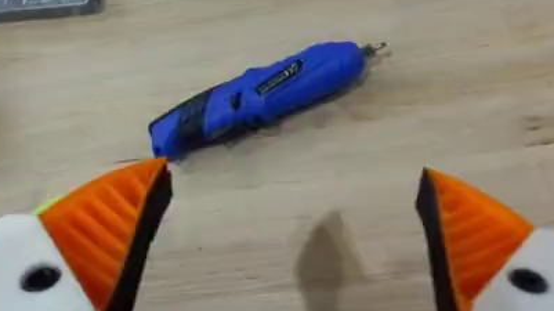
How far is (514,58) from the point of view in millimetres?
439

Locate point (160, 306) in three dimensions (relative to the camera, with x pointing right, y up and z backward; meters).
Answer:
(-0.101, -0.131, -0.446)

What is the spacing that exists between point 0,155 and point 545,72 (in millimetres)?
531

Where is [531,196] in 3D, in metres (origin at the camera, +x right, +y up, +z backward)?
(0.203, -0.033, -0.407)

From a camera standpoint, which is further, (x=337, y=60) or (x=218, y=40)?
(x=218, y=40)

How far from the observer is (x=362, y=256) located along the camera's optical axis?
42.2cm

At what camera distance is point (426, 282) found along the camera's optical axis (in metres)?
0.41

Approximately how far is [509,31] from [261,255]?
0.967 feet

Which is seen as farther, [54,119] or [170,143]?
[54,119]

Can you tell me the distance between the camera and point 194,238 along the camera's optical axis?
0.46 meters

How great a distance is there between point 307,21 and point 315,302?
0.26 m

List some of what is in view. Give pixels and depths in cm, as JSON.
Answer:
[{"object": "blue screwdriver", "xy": [261, 94], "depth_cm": 43.3}]

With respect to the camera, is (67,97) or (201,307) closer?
(201,307)

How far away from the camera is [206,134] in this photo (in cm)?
44.7

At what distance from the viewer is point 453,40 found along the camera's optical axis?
45.5 cm

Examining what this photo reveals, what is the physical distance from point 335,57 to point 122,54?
23.7 centimetres

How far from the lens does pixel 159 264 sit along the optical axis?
45.7cm

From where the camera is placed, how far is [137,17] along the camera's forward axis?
1.769 ft
